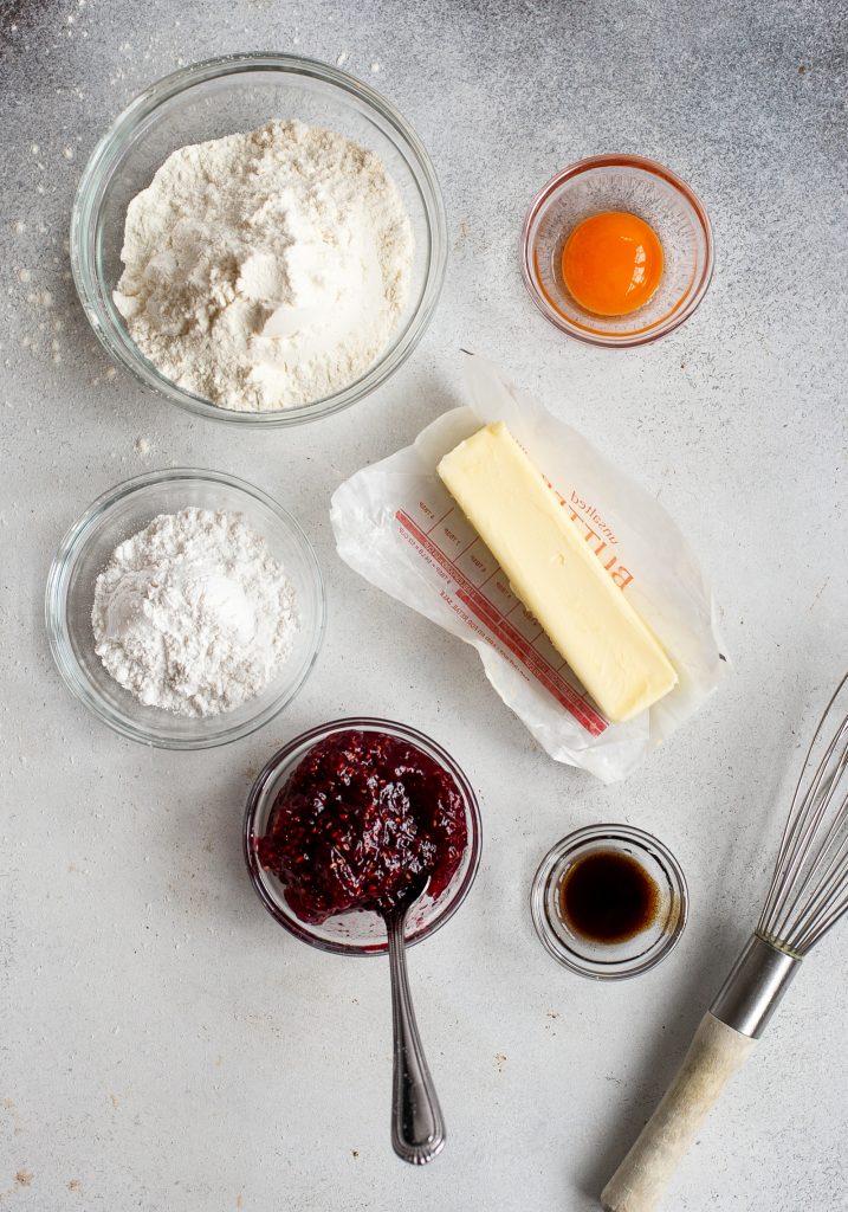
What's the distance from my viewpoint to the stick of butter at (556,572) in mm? ~458 millimetres.
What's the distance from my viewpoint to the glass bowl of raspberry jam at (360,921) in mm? ~472 millimetres.
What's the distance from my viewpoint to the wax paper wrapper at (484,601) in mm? ~479 millimetres.
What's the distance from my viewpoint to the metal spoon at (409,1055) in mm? ~424 millimetres.
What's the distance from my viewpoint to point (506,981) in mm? ~488 millimetres.
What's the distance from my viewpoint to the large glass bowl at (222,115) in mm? ~468 millimetres.
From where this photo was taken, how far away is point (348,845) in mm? ~431 millimetres.
